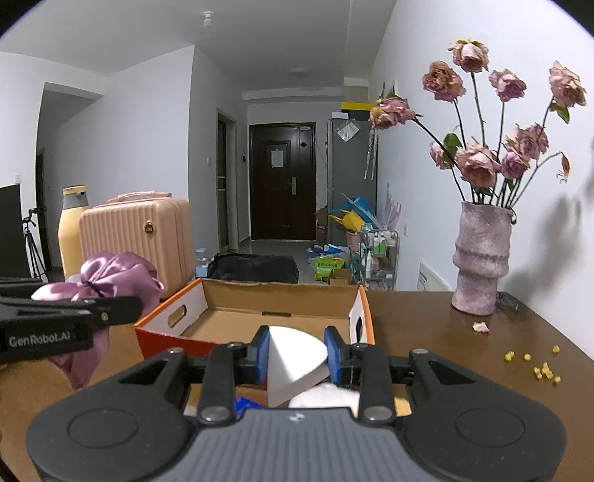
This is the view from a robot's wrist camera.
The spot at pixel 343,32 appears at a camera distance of 82 in.
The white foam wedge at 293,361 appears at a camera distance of 5 in.
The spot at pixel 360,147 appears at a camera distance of 111 in.
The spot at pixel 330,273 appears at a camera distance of 95 in.
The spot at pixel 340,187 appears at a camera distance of 117 in.
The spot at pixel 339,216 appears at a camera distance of 114 in.
